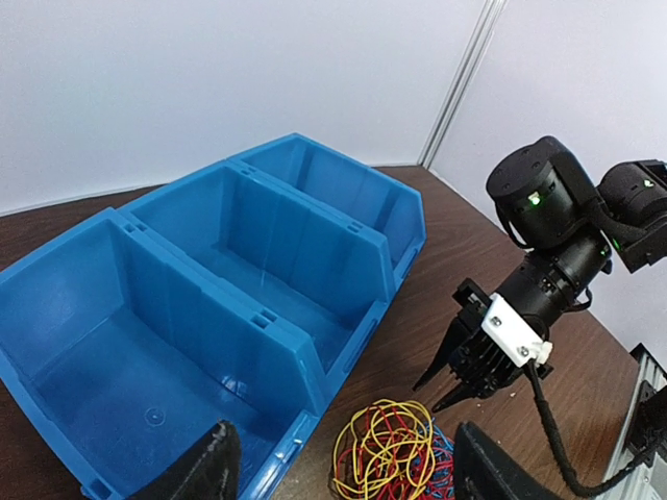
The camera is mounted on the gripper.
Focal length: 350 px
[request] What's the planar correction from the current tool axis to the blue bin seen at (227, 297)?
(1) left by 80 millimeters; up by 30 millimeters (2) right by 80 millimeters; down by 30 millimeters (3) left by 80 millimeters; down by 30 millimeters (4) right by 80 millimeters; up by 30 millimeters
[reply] 3
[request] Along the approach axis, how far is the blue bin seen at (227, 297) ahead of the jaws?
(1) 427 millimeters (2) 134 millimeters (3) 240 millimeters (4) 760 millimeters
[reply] 2
